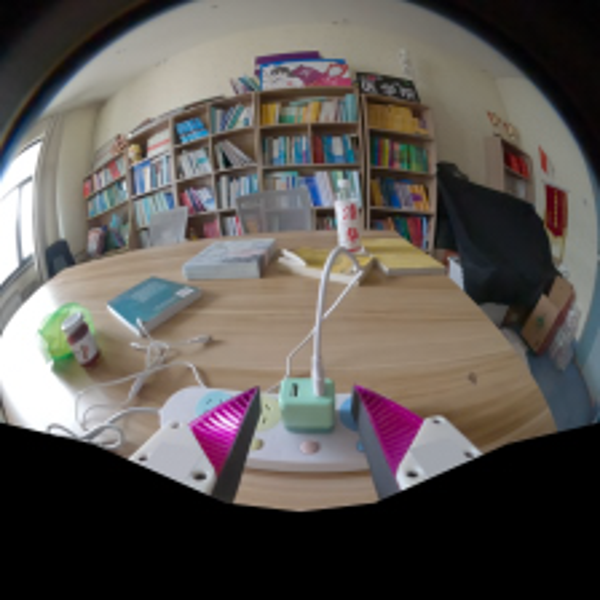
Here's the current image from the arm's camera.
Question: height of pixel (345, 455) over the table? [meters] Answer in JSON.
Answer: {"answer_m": 0.030}

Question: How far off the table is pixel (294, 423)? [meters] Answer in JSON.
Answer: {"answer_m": 0.051}

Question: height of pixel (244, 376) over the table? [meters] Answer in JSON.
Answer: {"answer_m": 0.000}

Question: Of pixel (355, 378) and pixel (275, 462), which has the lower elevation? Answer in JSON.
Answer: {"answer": "pixel (355, 378)"}

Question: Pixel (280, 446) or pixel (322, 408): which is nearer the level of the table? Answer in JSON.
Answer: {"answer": "pixel (280, 446)"}

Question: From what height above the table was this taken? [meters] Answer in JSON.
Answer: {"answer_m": 0.213}

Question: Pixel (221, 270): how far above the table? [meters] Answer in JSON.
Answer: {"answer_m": 0.023}

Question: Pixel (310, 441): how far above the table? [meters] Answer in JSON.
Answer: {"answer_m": 0.033}

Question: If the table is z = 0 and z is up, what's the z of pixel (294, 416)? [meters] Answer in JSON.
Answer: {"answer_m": 0.061}

